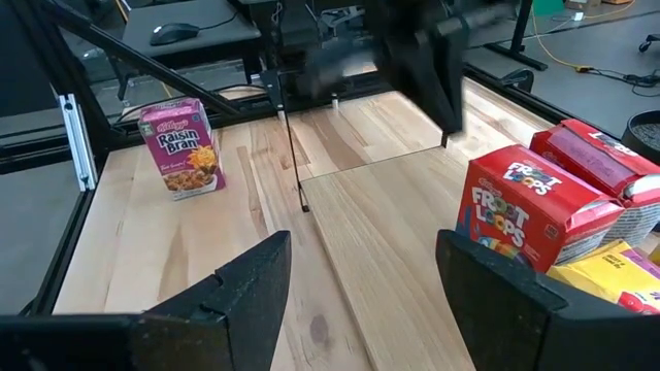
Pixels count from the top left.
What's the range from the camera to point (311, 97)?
roughly 26.0 inches
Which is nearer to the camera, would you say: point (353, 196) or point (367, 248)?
point (367, 248)
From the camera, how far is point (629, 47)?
roughly 130.6 inches
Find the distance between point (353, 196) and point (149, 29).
roughly 39.0 inches
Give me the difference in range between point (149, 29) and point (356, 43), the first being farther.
roughly 30.1 inches
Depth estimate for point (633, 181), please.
roughly 7.2 inches
